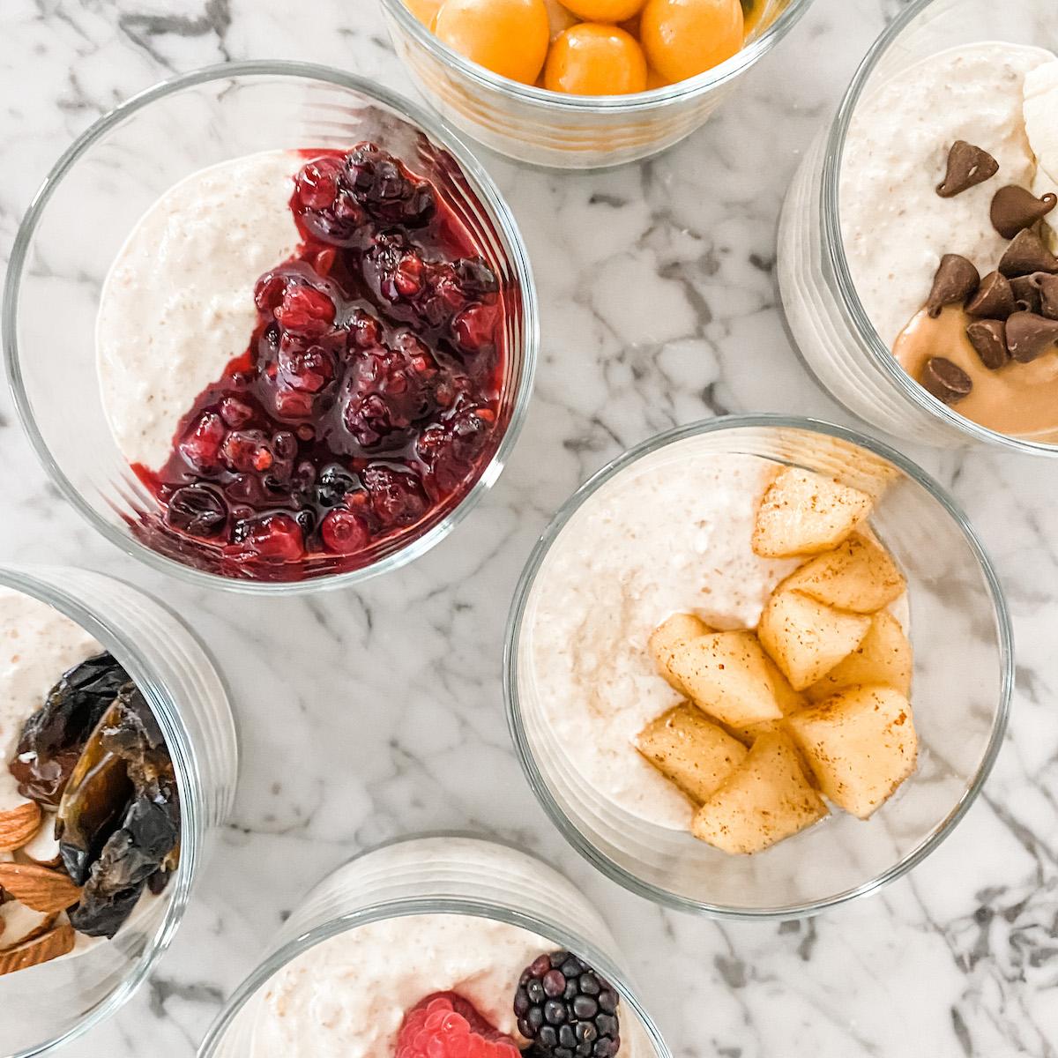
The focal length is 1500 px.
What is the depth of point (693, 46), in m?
0.253
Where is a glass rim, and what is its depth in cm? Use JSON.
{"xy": [528, 587], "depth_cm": 25.7}
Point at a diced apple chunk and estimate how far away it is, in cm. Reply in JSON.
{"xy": [858, 745], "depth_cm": 26.0}
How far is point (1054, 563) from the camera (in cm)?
29.6
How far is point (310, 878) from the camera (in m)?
0.294
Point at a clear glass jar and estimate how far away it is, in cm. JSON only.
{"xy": [940, 694], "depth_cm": 27.4}
